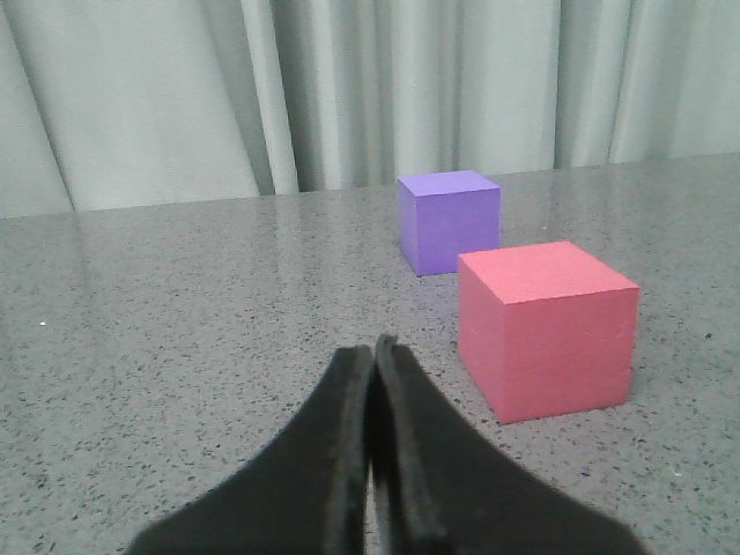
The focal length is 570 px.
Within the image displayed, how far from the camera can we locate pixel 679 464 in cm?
22.0

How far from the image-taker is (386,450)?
0.09m

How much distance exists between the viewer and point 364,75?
0.63 m

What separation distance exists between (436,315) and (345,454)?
27.3cm

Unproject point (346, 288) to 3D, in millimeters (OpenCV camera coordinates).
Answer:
(-17, 25, 389)

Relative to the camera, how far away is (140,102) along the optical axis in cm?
58.3

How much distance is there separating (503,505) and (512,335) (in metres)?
0.17

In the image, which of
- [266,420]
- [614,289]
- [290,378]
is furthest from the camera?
[290,378]

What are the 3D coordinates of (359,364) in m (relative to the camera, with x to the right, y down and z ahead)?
(-0.002, 0.021, 0.107)

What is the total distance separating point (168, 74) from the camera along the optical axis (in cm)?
57.6

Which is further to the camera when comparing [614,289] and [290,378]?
[290,378]

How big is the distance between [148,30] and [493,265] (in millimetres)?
460

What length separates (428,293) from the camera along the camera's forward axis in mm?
375

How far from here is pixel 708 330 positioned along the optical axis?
1.024 ft

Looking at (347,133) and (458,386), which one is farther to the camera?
(347,133)

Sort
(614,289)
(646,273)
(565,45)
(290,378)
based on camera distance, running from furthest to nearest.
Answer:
1. (565,45)
2. (646,273)
3. (290,378)
4. (614,289)

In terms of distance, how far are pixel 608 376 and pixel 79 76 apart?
55.7cm

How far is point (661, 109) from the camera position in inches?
26.93

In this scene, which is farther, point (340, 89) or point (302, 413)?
point (340, 89)

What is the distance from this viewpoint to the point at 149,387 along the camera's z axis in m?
0.29

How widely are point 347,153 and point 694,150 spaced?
437mm

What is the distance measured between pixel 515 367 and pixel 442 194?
0.17 metres

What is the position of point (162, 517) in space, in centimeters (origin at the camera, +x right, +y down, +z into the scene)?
(-7.6, 9.7, 20.8)
